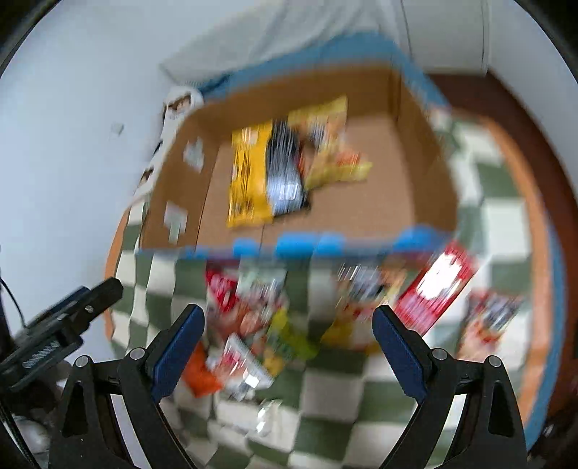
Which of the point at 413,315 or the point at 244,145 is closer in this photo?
the point at 413,315

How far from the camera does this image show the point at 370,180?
27.1 centimetres

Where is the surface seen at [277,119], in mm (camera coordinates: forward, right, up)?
(321, -13, 202)

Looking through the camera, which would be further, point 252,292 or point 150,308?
point 150,308

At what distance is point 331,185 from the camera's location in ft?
0.942

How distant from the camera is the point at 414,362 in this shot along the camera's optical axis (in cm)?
6.5

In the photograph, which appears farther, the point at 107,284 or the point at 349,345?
the point at 349,345

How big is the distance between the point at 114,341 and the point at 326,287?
537 mm

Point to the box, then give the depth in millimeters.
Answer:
(415, 187), 224 millimeters

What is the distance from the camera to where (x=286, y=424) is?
24.8 cm

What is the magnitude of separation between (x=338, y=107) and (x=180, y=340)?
0.325m

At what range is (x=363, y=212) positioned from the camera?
263 mm

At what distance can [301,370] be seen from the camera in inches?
10.10

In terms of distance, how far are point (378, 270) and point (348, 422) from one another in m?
0.210

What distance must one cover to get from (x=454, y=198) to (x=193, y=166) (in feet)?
1.196

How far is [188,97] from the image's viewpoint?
43.92 inches

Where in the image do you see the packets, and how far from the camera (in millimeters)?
[253, 324], 291 millimeters

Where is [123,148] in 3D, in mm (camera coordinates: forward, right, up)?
(922, -916, 542)

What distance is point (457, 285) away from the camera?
20.3cm
